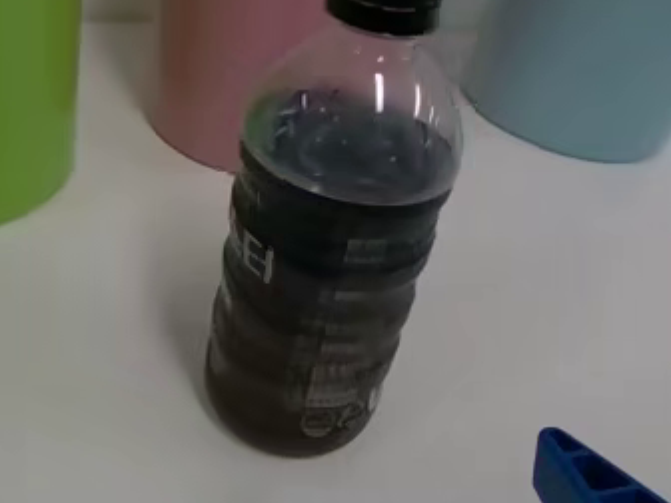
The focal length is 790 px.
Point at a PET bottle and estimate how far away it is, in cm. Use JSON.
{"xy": [338, 222], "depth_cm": 22.6}
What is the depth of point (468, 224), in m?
0.433
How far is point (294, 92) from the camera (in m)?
0.224
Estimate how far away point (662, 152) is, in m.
0.532
